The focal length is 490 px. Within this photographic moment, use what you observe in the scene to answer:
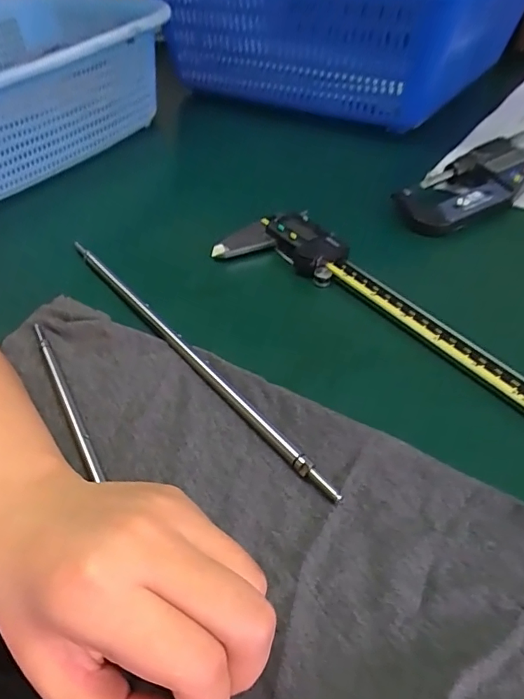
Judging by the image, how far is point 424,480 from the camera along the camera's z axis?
22.2 cm

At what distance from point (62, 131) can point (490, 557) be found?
18.14 inches

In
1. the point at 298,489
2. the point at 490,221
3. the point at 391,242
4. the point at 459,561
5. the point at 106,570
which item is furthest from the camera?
the point at 391,242

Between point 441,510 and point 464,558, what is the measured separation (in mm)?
23

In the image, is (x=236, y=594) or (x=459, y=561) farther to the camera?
(x=459, y=561)

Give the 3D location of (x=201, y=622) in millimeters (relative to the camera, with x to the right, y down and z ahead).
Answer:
(-17, 79, 126)

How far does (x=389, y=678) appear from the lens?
0.520ft

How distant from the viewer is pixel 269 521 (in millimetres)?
206

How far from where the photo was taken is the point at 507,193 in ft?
1.333

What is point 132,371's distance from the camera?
0.272 meters

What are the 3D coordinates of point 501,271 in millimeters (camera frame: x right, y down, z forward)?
(184, -52, 439)

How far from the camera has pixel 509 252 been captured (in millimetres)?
423

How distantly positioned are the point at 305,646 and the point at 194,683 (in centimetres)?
6.4

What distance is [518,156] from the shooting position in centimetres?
42.3

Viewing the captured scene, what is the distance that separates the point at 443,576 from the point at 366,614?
0.036 meters

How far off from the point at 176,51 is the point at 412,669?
0.579 meters

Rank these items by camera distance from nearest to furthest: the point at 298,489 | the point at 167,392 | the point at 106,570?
the point at 106,570, the point at 298,489, the point at 167,392

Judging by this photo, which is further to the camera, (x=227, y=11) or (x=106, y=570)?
(x=227, y=11)

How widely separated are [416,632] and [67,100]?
46.9 centimetres

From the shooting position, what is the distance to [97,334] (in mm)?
293

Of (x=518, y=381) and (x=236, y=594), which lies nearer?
(x=236, y=594)

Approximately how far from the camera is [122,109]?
1.661ft

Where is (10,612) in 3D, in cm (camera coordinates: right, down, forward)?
(-8.5, 8.9, 14.1)
